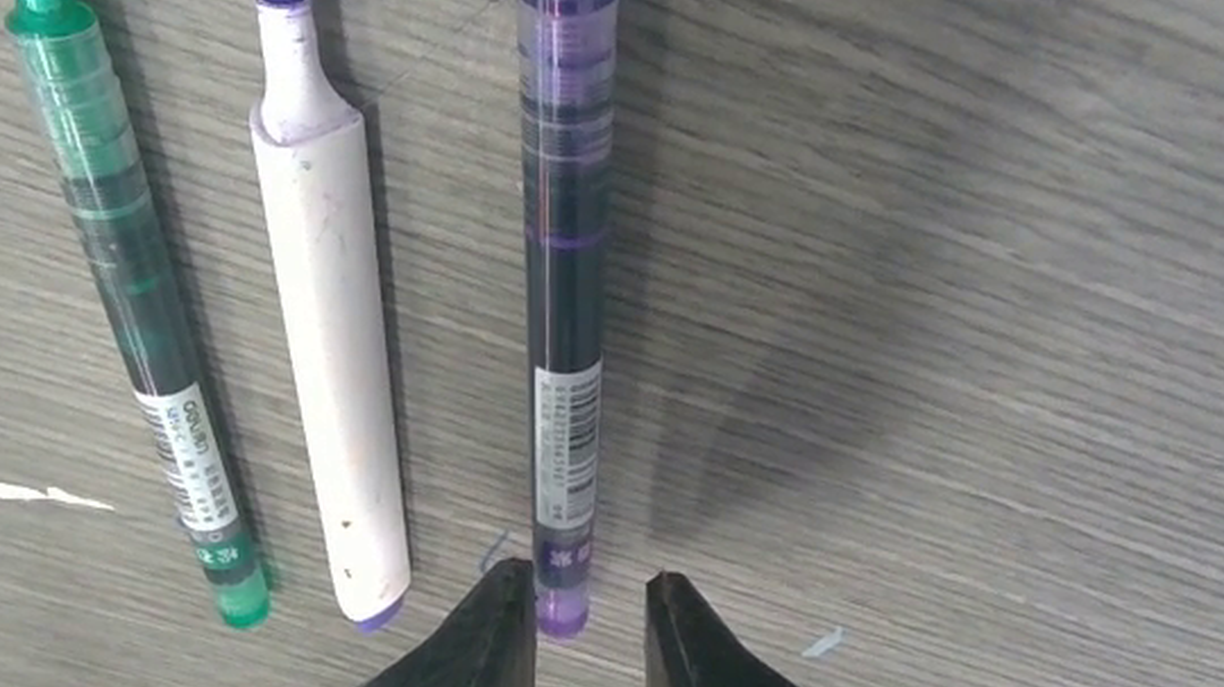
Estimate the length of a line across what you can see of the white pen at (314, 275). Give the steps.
Actual size ≈ 1.2 cm
Edge pixels: (276, 282), (377, 265)
Size in pixels = √((377 − 276)² + (282 − 265)²) = 102 px
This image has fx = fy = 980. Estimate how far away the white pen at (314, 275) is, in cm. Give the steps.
Distance from the camera = focal length × actual size ÷ size in pixels = 980 × 1.2 ÷ 102 = 11.5 cm
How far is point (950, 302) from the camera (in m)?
0.118
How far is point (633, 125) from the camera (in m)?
0.108
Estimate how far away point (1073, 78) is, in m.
0.097
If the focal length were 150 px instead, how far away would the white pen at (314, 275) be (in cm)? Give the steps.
Distance from the camera = focal length × actual size ÷ size in pixels = 150 × 1.2 ÷ 102 = 1.8 cm
